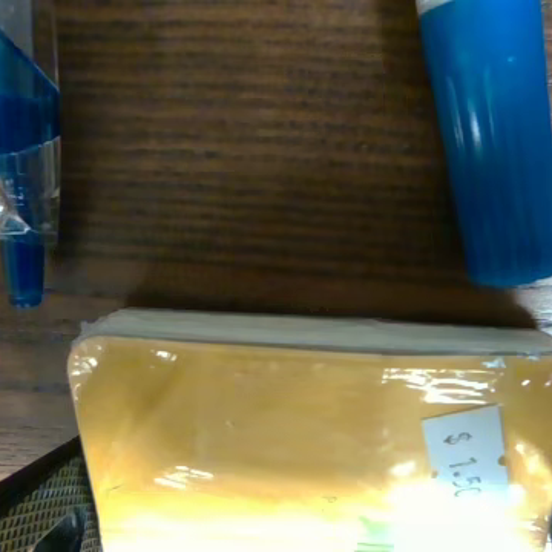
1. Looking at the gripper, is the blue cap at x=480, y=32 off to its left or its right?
Right
